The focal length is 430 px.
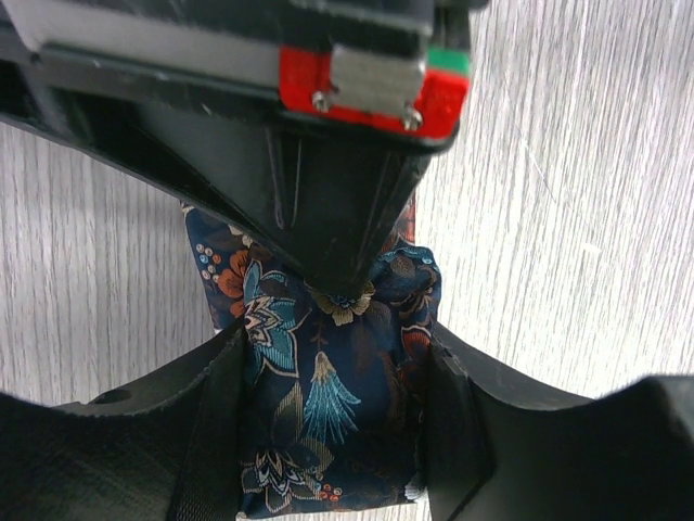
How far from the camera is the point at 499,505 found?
0.231 ft

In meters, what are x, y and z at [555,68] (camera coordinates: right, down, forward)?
(0.077, -0.072, 0.156)

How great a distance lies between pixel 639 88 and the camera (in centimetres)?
16.2

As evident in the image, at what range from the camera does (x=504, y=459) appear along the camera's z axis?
63 mm

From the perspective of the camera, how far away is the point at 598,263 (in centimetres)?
17.3

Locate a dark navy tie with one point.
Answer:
[325, 402]

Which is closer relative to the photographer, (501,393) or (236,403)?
(501,393)

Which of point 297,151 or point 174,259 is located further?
point 174,259

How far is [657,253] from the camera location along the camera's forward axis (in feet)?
0.577

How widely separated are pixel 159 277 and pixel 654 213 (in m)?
0.195

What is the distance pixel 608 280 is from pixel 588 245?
0.73 inches

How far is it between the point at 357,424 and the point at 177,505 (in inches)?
1.84

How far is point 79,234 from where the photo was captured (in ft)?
0.476

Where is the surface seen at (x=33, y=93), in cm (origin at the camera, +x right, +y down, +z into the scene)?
(-5.1, -2.7, 6.8)

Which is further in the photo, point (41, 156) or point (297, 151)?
point (41, 156)

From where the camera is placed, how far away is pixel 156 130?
0.081 m

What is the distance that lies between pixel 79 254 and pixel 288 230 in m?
0.094

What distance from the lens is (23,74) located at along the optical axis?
6.7 centimetres
